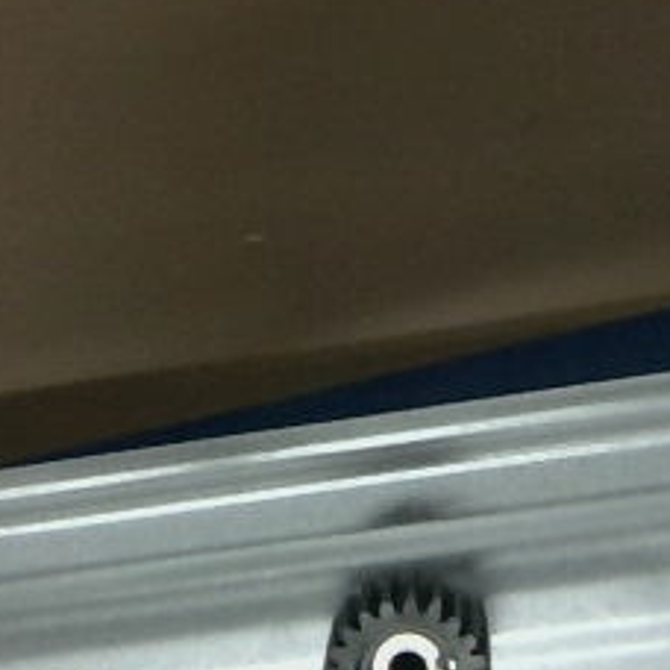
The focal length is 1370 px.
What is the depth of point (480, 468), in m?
0.19
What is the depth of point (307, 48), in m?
0.20
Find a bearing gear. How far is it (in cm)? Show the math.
Location: (406, 659)
Endpoints: (324, 667), (489, 667)
Size in the image = 489 - 324 = 165 px
Actual size: about 2.2 cm
Distance from the camera = focal length * actual size / size in the image = 1370 * 2.2 / 165 = 18.3 cm
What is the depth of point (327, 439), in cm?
18.8
